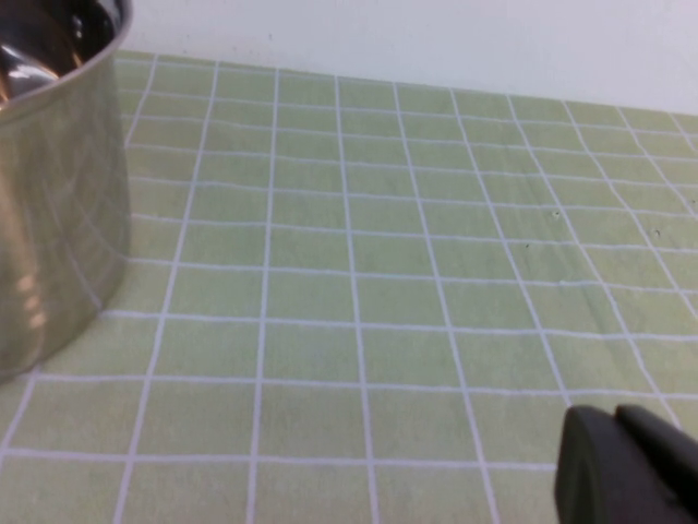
- Please determine how far apart the spot at <40, 272> and the pot at <49, 186> are. Answer in a sentence.
- The distance is about 1.4 inches.
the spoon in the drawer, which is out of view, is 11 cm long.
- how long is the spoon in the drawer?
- 11 cm
- When you look at this photo, can you tell me which of the two, the pot at <49, 186> or the spot at <588, 331>, is positioned farther away from the camera that took it? Answer in a sentence.
- The spot at <588, 331> is deeper.
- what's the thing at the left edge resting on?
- the tiled surface
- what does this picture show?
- it shows a mostly empty green tiled surface with part of a metal pot on the left and a bit of a dark gripper at the bottom right.
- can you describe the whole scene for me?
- a shiny metal pot sits at the left edge on a green tiled surface with pale grid lines. a dark gripper part pokes in at the bottom right, and there's a plain pale wall at the back. most of the surface is empty, apart from a few small dark marks on the right.
